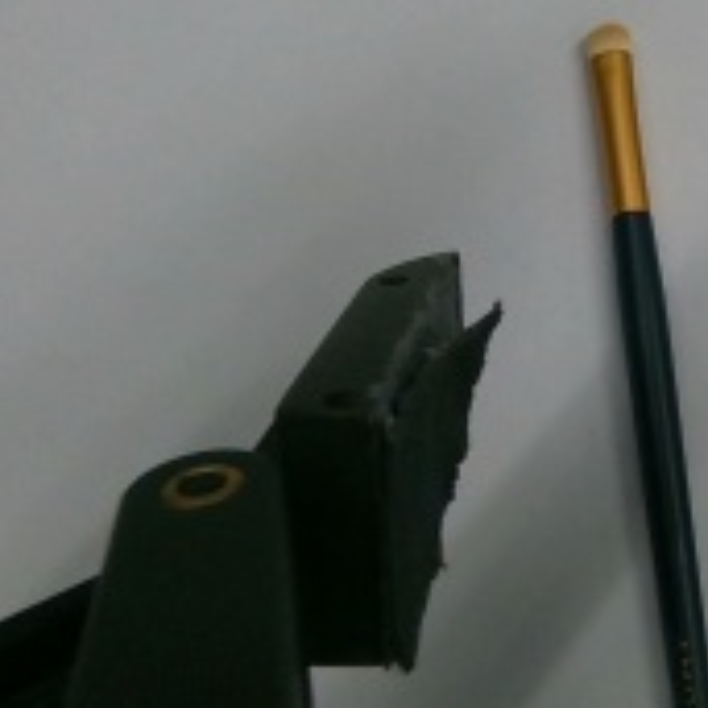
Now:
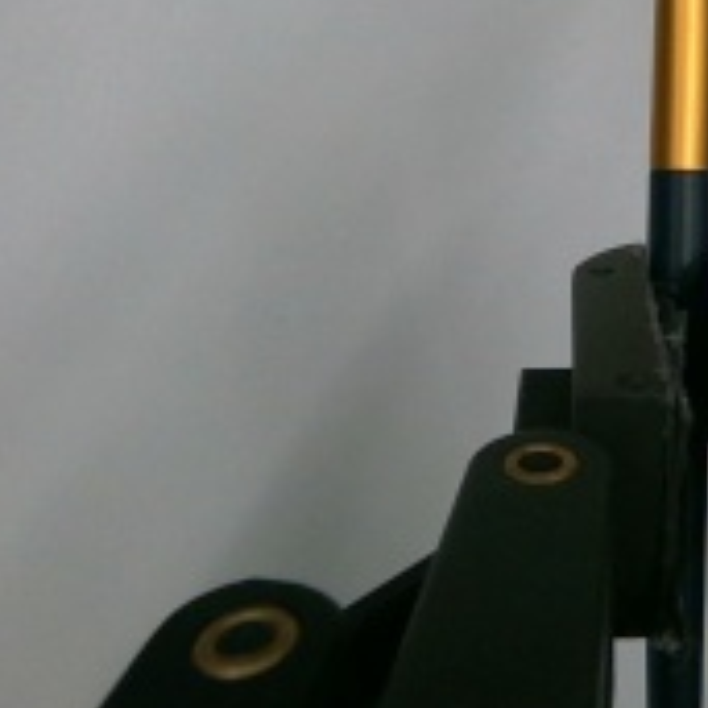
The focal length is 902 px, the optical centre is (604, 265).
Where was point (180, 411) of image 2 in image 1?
hidden
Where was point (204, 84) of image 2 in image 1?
[478, 1]
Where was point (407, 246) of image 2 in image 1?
[677, 217]
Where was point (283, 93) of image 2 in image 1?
[561, 25]
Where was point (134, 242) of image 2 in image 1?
[376, 153]
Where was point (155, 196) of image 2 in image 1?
[406, 108]
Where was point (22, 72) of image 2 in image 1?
out of view
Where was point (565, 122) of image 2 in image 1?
out of view
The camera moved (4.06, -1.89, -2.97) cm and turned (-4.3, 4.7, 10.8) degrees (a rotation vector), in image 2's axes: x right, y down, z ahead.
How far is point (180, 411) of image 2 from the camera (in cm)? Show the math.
Same point in image 1: hidden, so can't triangulate
Depth ~ 18.3 cm
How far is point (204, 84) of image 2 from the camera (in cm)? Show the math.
Same point in image 1: (478, 1)
Lens distortion: small
With the camera's turn undone = (478, 1) rotated by (4.3, -4.7, -10.8) degrees = (342, -42)
Disparity in x = 342 - 204 = 138 px
Pixels from centre = 342 - 604 = -262 px
Depth = (focal length * move right - pixels from centre * move ahead) / disparity = (902 * 4.06 - (-262) * (-2.97)) / 138 = (3662.12 - 778.14) / 138 = 2883.98 / 138 = 20.9 cm
